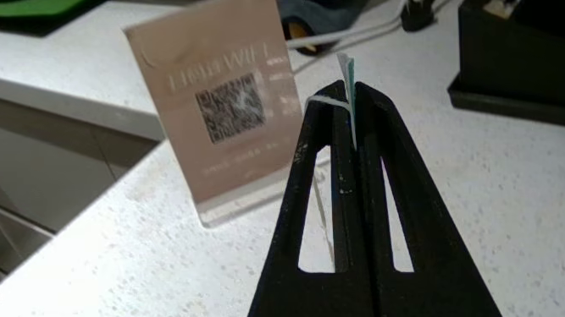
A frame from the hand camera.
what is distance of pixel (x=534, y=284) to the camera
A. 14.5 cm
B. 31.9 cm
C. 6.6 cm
B
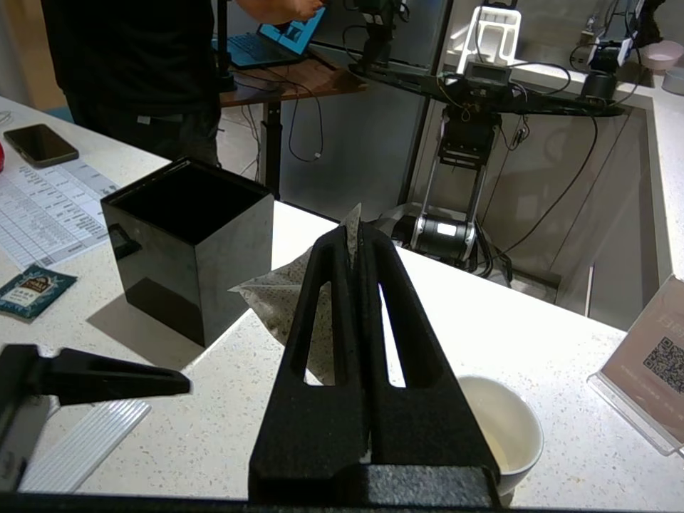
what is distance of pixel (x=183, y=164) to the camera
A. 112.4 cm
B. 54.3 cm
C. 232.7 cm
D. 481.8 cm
B
